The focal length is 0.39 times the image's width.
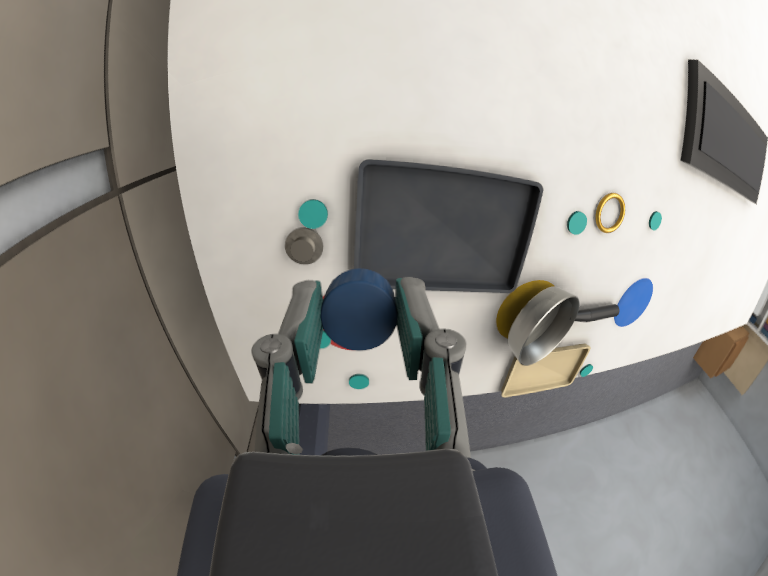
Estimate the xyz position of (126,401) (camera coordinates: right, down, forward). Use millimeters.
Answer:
(-461, 203, 367)

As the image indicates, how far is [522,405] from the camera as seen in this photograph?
179.6cm

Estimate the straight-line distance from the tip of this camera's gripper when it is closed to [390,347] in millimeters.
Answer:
290

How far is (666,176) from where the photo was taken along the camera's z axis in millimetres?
292

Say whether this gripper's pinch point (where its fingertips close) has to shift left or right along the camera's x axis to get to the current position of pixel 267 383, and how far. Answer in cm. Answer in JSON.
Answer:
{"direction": "left", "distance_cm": 2.5}

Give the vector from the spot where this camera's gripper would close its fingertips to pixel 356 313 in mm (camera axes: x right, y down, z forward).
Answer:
(-1, -2, 0)

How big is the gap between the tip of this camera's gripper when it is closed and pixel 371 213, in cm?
19.9

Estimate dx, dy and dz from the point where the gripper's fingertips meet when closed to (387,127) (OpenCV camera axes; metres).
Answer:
(0.015, -0.173, 0.132)

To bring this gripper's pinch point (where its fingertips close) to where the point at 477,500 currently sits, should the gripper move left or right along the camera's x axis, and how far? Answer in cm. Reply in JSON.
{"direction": "right", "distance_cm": 2.2}

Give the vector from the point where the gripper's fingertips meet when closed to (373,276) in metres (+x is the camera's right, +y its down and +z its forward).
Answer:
(0.006, -0.019, 0.006)

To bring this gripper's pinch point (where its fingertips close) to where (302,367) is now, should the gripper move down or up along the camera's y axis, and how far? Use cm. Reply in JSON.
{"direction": "down", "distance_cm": 1.7}

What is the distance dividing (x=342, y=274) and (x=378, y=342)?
3.7cm

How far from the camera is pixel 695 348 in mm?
1871

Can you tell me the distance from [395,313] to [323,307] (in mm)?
33

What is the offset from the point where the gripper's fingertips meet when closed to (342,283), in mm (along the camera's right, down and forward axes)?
(-7, -15, -3)

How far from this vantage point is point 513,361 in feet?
1.465

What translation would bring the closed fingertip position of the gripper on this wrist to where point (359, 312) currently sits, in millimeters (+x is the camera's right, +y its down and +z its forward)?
(0, -2, 0)

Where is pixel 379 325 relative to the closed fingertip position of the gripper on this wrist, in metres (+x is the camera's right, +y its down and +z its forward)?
(0.009, 0.004, 0.003)

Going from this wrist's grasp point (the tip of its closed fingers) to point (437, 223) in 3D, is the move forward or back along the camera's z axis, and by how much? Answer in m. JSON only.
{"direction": "forward", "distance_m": 0.186}

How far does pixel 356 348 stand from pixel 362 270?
0.125ft
